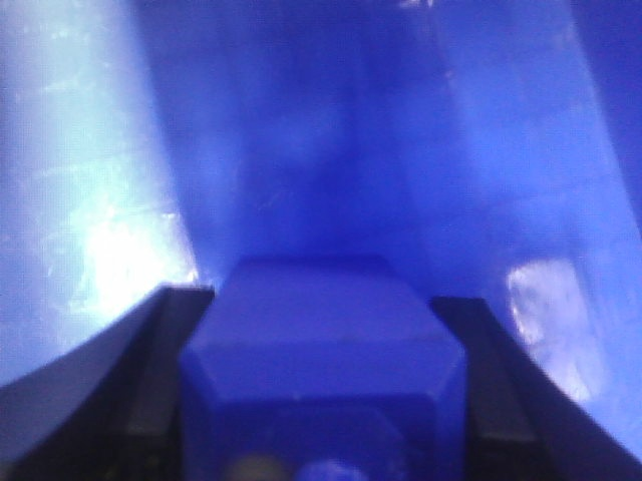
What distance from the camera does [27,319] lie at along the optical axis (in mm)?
208

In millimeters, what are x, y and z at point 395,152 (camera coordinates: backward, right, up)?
(-214, 37, 28)

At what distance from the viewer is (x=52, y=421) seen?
6.2 cm

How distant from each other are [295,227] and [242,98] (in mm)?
62

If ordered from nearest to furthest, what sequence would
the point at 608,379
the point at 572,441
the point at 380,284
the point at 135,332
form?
the point at 572,441 < the point at 135,332 < the point at 380,284 < the point at 608,379

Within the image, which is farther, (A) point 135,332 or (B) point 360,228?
(B) point 360,228

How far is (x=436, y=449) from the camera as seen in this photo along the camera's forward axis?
68mm

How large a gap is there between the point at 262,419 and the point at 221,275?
0.147 meters

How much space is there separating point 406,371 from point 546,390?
0.027 m

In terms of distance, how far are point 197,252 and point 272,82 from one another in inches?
3.19

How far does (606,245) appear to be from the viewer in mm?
207

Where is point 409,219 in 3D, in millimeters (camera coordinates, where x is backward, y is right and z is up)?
(-210, 42, -1)

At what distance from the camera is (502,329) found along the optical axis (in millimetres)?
98

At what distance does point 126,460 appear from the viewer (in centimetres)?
7.4

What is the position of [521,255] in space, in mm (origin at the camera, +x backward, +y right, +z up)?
(-208, 88, -15)

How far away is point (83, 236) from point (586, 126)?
0.720 ft

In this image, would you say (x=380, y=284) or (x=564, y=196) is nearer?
(x=380, y=284)

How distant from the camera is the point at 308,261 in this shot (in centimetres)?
20.9

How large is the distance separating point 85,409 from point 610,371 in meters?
0.205

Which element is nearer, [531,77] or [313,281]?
[313,281]

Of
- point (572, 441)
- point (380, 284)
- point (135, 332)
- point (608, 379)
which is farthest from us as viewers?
point (608, 379)

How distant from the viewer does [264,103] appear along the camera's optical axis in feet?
0.712

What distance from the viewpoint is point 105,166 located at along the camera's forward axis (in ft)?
0.707
